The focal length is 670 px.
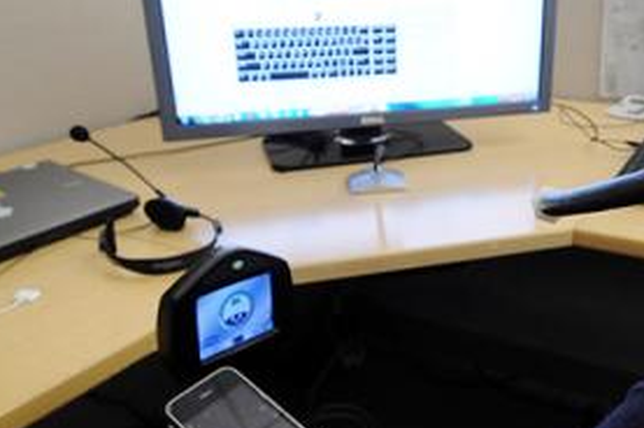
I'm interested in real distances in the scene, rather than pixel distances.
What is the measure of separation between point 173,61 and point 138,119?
39 cm

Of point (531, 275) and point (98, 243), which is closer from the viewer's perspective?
point (98, 243)

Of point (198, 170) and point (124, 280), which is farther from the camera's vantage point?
point (198, 170)

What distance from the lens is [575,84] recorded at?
1271 millimetres

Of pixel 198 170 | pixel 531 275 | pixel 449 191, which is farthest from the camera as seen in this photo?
pixel 531 275

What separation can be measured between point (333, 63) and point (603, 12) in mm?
583

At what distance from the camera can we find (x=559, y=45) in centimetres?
126

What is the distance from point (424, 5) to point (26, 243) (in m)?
0.59

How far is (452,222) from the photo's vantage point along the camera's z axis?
0.79 metres

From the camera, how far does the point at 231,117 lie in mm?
995

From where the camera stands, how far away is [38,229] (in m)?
0.79

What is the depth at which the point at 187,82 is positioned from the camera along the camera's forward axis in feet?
3.20

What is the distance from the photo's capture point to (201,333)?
0.63 meters

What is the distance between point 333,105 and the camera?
39.5 inches

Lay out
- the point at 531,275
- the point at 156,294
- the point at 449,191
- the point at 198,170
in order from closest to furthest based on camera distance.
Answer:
the point at 156,294 < the point at 449,191 < the point at 198,170 < the point at 531,275

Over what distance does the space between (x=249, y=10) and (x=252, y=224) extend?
0.31 metres

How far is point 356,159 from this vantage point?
1.03 meters

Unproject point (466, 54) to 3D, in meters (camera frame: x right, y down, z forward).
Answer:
(0.22, -0.25, 1.00)

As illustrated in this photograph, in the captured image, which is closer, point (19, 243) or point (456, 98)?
point (19, 243)

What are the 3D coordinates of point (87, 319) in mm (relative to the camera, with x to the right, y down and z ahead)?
(-203, 93, 656)

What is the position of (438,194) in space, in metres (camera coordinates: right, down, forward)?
(0.16, -0.03, 0.88)

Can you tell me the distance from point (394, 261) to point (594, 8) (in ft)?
2.60

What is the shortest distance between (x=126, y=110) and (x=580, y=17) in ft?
2.87
